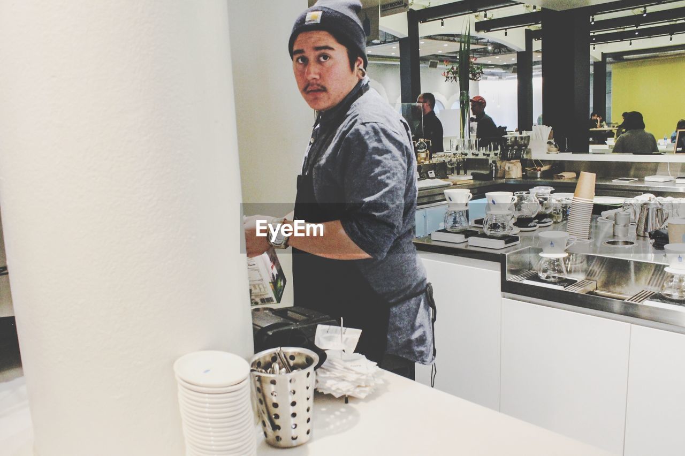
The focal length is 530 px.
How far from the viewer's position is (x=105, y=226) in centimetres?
90

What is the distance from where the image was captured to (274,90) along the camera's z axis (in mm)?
2102

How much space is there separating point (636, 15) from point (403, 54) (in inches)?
190

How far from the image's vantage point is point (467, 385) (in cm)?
276

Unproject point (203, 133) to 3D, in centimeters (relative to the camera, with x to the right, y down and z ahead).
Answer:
(-25, -17, 95)

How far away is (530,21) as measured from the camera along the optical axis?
9117 mm

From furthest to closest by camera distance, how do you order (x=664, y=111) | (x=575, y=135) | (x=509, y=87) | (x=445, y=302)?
(x=509, y=87), (x=664, y=111), (x=575, y=135), (x=445, y=302)

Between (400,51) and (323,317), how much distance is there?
341 inches

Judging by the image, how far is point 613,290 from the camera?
2514 mm

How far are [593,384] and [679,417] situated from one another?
33cm

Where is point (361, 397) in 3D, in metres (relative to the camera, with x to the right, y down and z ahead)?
(0.04, 0.40, 1.25)

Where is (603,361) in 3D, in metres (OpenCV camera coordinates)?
(1.08, 0.55, 2.21)

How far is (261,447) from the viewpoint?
109 centimetres

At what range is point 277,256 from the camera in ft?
6.77

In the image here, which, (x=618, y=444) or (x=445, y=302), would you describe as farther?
(x=445, y=302)

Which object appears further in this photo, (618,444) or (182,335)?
(618,444)

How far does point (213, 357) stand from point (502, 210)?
222 centimetres

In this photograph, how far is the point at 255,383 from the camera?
1.07 m

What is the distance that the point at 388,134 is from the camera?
1.80m

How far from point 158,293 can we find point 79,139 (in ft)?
0.94

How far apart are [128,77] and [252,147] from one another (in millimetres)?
1248

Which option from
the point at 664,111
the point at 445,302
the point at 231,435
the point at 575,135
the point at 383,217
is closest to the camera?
the point at 231,435

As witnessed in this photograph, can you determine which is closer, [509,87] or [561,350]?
[561,350]
